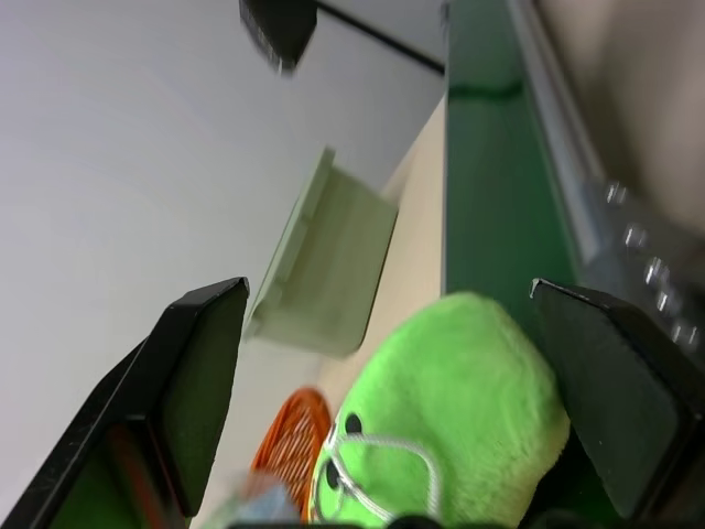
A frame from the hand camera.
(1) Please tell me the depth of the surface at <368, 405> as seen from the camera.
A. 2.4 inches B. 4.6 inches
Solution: B
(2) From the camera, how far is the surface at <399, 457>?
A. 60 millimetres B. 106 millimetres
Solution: B
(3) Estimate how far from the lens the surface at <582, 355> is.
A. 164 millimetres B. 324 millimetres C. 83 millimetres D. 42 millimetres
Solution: C
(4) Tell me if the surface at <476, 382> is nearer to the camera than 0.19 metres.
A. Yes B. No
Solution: A
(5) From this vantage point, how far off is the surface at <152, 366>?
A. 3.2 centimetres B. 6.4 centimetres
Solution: B
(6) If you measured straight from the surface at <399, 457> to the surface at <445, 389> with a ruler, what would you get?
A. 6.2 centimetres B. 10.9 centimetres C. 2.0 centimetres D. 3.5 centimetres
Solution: C
